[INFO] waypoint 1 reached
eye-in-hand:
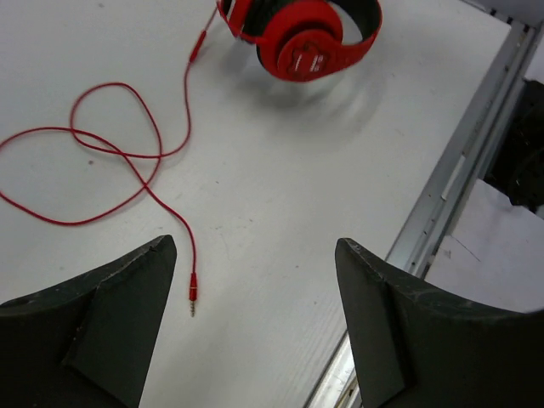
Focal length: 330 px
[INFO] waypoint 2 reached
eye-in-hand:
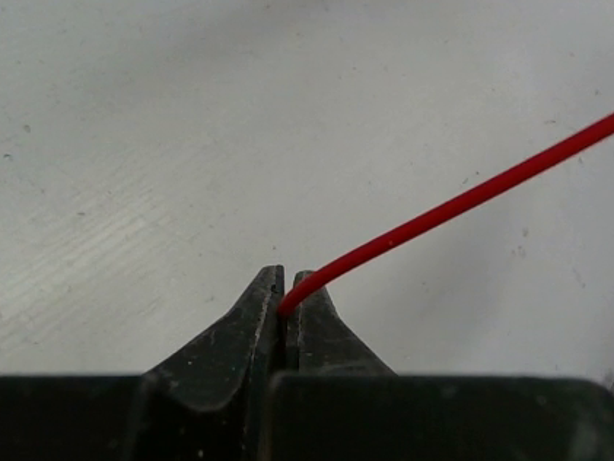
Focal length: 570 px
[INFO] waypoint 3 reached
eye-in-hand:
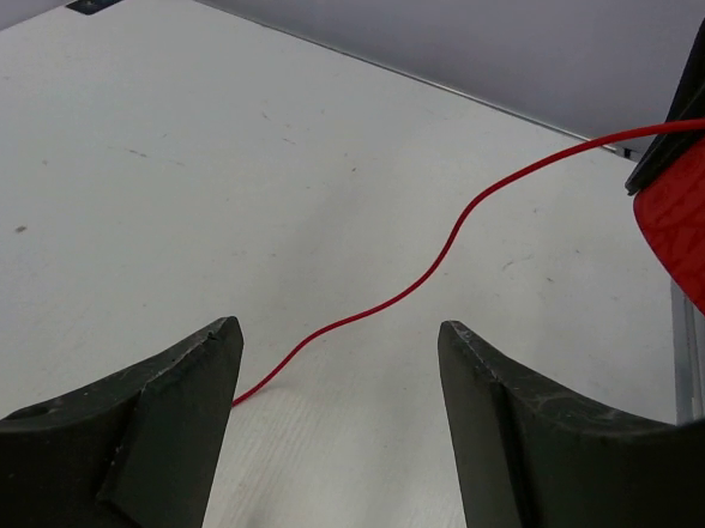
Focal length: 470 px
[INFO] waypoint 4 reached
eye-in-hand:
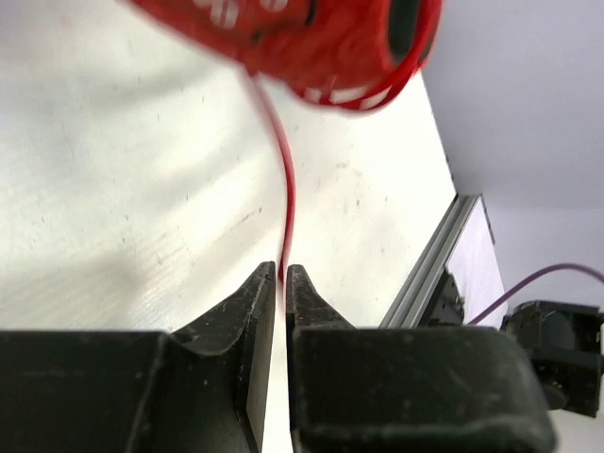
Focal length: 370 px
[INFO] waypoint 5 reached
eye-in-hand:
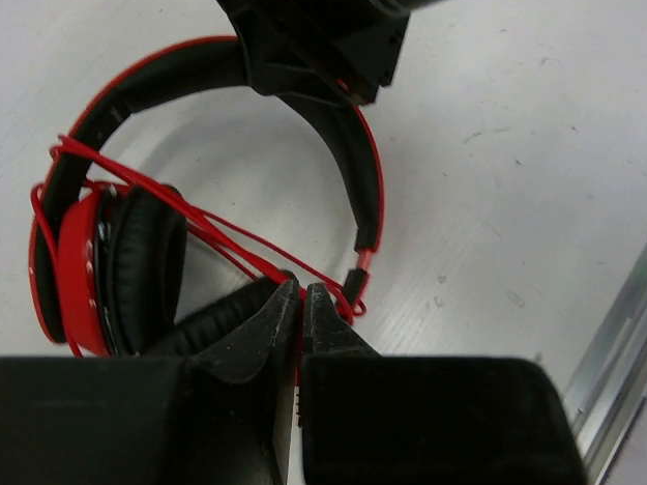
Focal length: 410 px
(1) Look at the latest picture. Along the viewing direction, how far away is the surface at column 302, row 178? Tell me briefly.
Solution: 27.3 centimetres from the camera.
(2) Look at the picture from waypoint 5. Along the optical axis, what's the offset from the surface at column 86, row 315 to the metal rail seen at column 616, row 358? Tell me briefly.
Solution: 10.3 centimetres farther.
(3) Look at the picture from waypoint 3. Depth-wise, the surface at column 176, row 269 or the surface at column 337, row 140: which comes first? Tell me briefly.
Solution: It's the surface at column 176, row 269.
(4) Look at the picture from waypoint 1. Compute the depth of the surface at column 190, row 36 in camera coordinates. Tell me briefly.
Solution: The depth is 43.8 centimetres.
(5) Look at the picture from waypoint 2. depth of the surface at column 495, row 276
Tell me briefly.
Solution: Its depth is about 32.6 centimetres.
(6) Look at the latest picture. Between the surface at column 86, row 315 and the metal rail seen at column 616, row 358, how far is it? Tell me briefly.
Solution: 31.8 centimetres or so.
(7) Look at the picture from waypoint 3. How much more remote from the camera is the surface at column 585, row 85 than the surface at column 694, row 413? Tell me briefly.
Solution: Estimated 23.2 centimetres.
